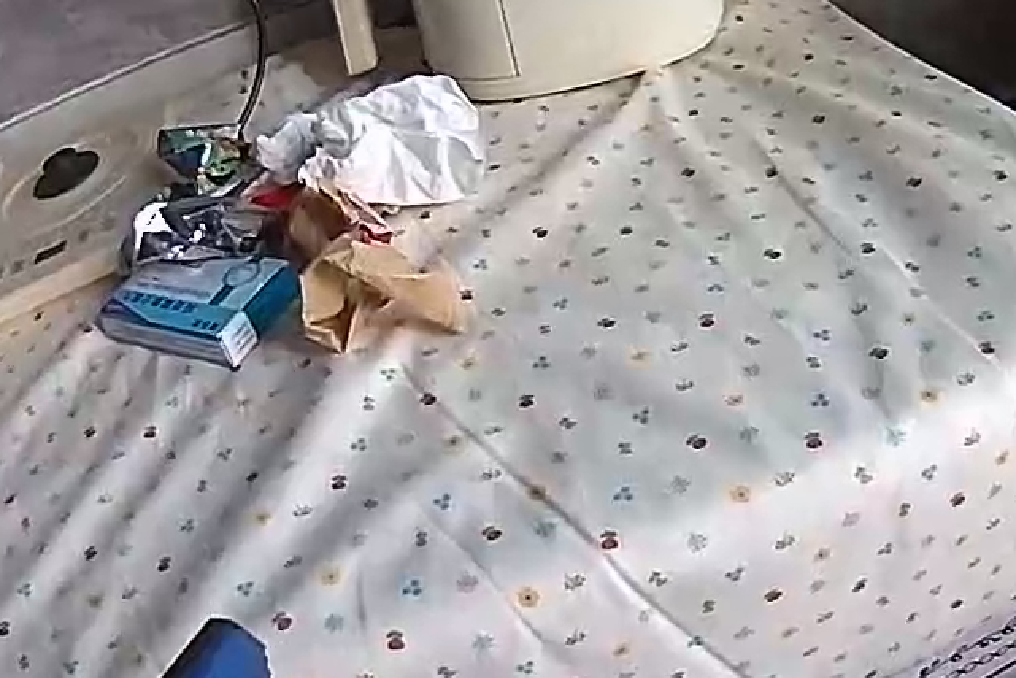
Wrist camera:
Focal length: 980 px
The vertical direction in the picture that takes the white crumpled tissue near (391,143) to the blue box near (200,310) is down.
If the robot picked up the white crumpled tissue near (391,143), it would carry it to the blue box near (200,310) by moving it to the left in the frame.
